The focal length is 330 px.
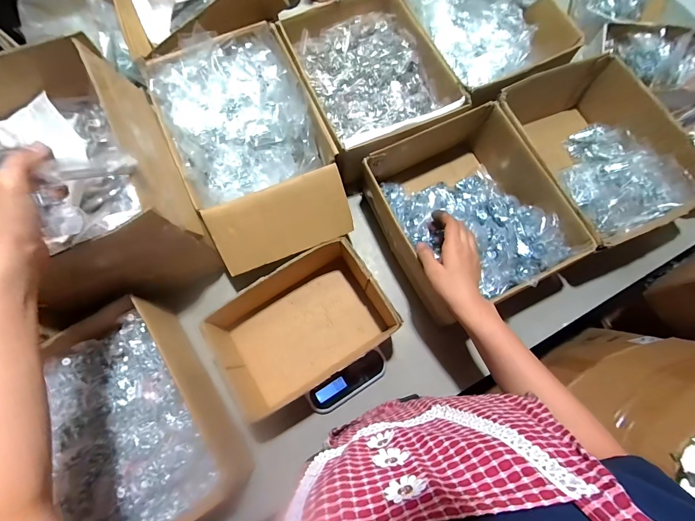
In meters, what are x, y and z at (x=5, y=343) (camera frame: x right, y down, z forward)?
(-0.299, 0.073, 0.286)

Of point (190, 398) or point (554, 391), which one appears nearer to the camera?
point (554, 391)

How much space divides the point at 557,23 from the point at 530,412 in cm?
73.6

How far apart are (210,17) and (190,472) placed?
746 mm

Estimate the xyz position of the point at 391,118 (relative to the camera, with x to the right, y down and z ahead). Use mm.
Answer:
(86, -278, 641)

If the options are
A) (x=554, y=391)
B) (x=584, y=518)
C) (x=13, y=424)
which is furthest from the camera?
(x=554, y=391)

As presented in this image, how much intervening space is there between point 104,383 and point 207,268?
0.226 m

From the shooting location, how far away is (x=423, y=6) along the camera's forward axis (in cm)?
68.5

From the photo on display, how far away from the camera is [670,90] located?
2.229ft

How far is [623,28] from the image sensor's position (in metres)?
0.739

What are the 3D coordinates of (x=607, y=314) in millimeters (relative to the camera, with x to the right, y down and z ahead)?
(663, 137, 835)

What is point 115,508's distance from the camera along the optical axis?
17.33 inches

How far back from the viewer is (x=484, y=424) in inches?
11.08

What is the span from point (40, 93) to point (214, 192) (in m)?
0.283

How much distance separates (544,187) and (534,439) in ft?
1.442

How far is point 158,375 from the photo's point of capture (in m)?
0.510

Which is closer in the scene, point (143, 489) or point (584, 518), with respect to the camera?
point (584, 518)

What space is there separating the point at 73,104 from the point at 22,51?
0.298ft

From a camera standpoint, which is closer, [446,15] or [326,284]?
[326,284]

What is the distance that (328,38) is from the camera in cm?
66.6

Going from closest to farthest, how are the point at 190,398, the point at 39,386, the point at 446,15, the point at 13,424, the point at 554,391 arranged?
the point at 13,424 < the point at 39,386 < the point at 554,391 < the point at 190,398 < the point at 446,15

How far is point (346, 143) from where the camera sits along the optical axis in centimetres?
64.9

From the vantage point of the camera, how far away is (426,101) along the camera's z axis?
65.8 centimetres
